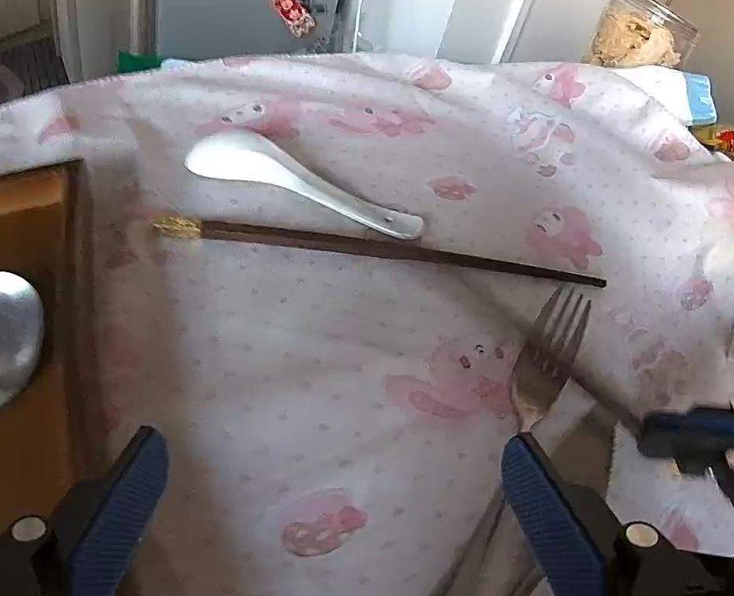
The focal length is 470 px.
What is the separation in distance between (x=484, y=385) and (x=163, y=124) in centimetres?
23.0

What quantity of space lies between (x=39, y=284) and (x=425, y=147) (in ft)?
0.78

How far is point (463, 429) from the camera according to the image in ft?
0.59

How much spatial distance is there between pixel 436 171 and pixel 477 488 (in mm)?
190

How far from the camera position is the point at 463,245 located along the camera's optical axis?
9.65 inches

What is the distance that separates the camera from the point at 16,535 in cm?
5.8

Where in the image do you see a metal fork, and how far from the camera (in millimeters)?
(547, 357), 211 millimeters

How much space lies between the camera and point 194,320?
17.9cm

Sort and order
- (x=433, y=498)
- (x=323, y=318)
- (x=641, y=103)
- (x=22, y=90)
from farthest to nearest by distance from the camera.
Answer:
(x=22, y=90) > (x=641, y=103) > (x=323, y=318) > (x=433, y=498)

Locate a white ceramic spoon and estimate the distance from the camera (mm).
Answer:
(289, 177), 231 mm

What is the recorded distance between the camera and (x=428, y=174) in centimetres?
27.8

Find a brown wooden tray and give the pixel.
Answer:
(58, 198)

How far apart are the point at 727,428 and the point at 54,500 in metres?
0.26

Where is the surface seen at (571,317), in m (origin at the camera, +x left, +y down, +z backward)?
(-0.108, 0.010, -0.233)

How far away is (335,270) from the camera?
21.2 centimetres

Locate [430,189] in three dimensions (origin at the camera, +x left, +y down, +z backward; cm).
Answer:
(-3.7, -6.3, -26.9)

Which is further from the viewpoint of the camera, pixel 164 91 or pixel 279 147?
pixel 164 91

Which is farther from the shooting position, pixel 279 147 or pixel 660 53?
pixel 660 53

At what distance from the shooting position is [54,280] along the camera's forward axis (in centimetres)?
16.2

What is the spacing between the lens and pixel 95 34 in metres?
0.82

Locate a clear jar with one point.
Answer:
[639,27]
